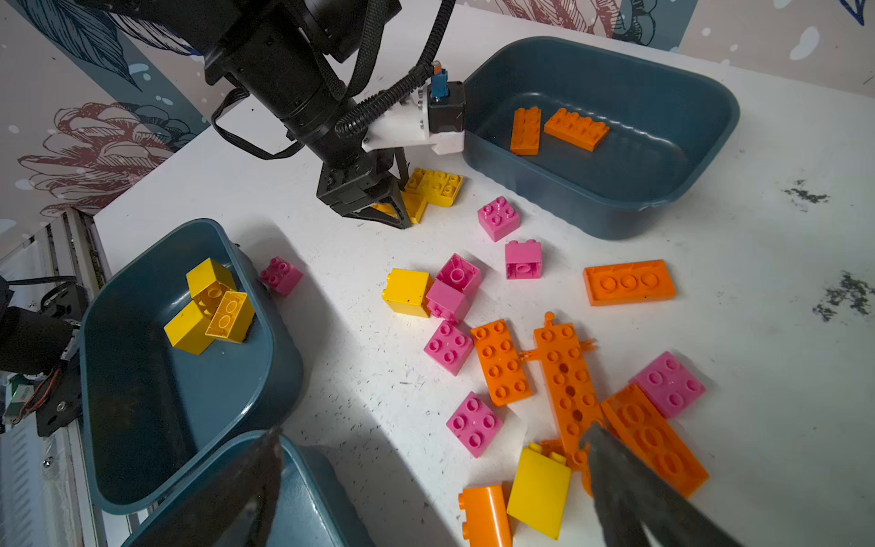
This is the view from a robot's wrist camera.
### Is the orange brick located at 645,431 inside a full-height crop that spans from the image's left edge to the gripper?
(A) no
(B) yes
A

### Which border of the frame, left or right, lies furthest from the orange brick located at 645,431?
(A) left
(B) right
A

